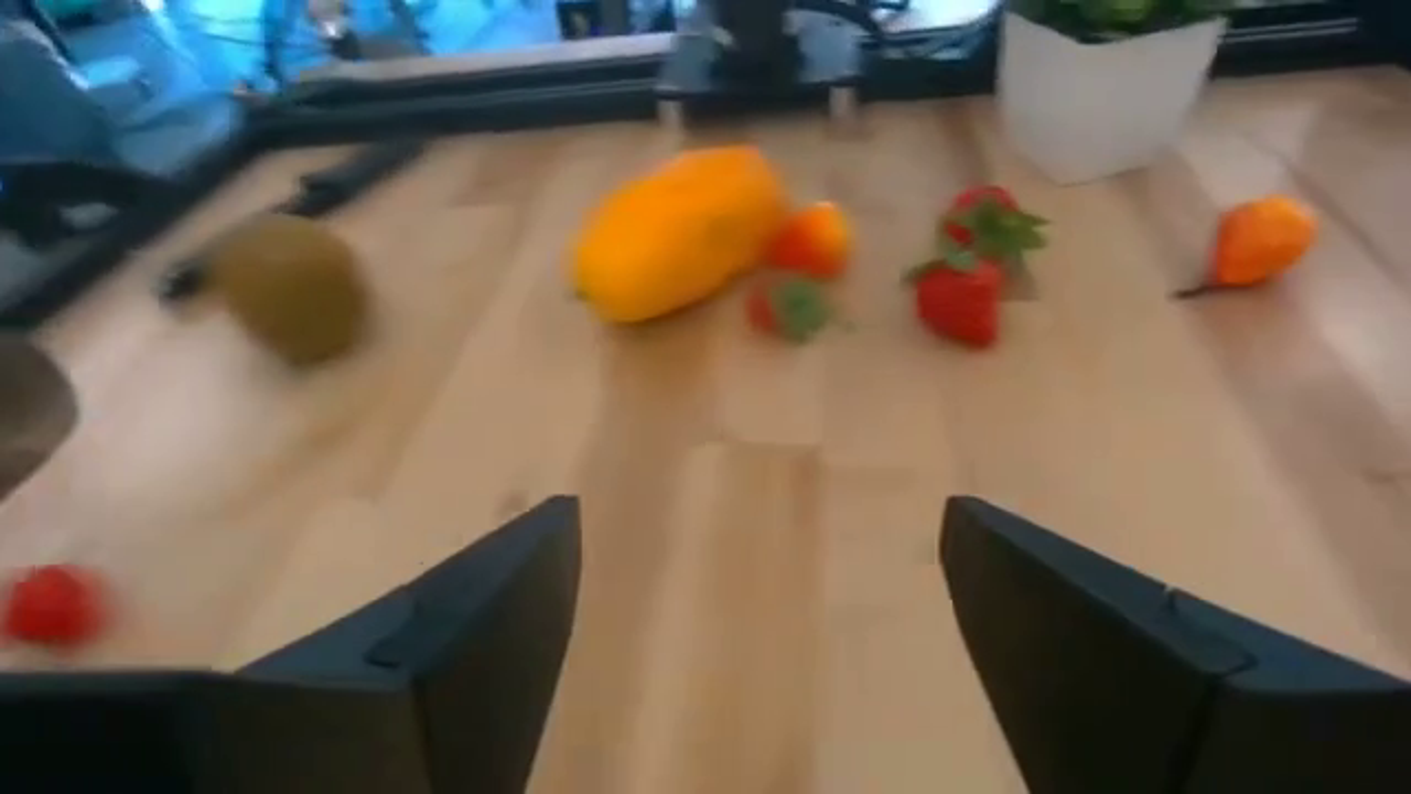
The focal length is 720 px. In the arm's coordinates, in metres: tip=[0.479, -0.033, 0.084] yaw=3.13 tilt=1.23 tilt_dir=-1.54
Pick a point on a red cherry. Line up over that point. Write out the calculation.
Red cherry: at (56, 616)
Where the gripper would land: (808, 789)
Gap right in the image ≈ -0.232 m
Gap up in the image ≈ 0.058 m
Image right, in the arm's axes = (cos(yaw), sin(yaw)) = (cos(3.13), sin(3.13)) = (-1.000, 0.012)
Image up, in the arm's axes = (-sin(yaw), cos(yaw)) = (-0.012, -1.000)
Move = gap right × image right + gap up × image up = -0.232 × (-1.000, 0.012) + 0.058 × (-0.012, -1.000) = (0.231, -0.061) m
Goal = tip + move = (0.479, -0.033) + (0.231, -0.061) = (0.710, -0.094) m
Distance to move = √(0.231² + (-0.061)²) = 0.239 m
Lined up before the move (within 0.02 m)? 0.239 ≥ 0.02, so no
